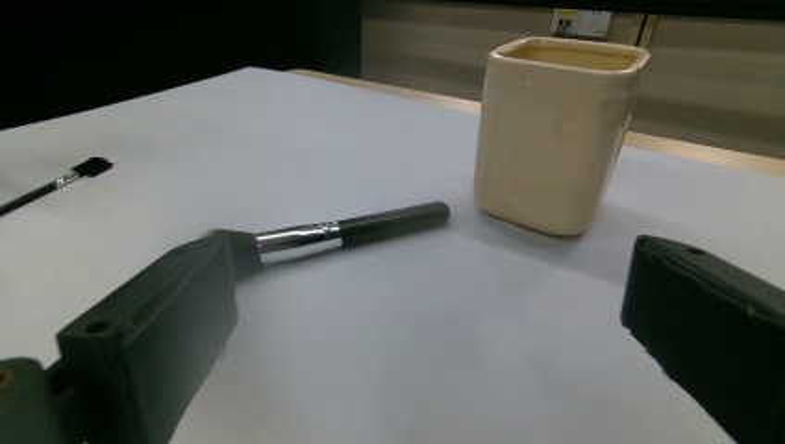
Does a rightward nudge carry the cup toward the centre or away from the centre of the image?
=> Away from the centre
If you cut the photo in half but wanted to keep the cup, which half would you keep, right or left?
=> Right
